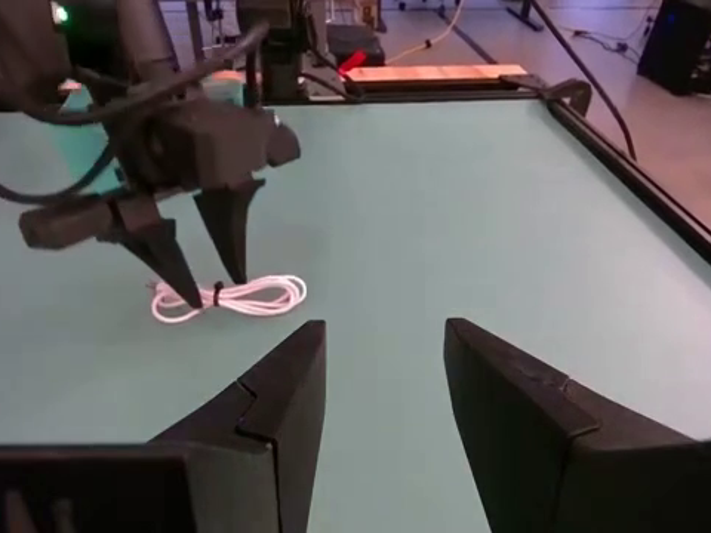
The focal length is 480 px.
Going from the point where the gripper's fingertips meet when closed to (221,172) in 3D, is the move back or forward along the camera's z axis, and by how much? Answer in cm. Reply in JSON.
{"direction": "forward", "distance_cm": 14.4}

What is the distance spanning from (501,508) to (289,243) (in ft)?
1.181

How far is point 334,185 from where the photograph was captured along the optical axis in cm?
49.6

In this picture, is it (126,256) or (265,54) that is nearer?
(126,256)

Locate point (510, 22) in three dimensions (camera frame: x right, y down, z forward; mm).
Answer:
(1239, -1954, 3834)

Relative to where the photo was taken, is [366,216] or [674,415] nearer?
[674,415]

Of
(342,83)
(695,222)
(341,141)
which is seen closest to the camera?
(695,222)

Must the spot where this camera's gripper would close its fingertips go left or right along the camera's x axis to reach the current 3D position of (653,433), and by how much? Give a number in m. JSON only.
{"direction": "right", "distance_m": 0.028}

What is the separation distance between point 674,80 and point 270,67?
323.4 centimetres

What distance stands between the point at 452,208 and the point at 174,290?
26.8 centimetres

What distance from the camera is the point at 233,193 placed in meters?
0.324

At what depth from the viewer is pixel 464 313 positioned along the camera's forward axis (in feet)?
1.196

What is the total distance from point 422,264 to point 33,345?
297 millimetres

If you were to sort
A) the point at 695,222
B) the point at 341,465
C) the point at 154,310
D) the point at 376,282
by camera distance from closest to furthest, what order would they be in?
the point at 341,465
the point at 154,310
the point at 376,282
the point at 695,222

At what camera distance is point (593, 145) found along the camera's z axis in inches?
22.16

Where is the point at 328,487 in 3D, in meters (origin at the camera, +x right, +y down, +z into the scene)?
(-0.015, 0.121, 0.264)

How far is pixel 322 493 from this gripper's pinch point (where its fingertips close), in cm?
18.8

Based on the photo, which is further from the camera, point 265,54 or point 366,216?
point 265,54

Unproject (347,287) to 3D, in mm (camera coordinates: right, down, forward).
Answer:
(-7, 17, 383)

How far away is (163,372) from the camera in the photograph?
0.319 metres

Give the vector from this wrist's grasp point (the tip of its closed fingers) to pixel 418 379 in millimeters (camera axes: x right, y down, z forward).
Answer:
(32, 57, 210)

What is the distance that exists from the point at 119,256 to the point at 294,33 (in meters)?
0.354

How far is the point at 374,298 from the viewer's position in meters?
0.375

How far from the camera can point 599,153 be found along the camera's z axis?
55.4cm

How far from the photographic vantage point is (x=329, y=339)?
1.126 ft

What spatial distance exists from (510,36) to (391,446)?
155.75 inches

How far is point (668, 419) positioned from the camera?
0.982 feet
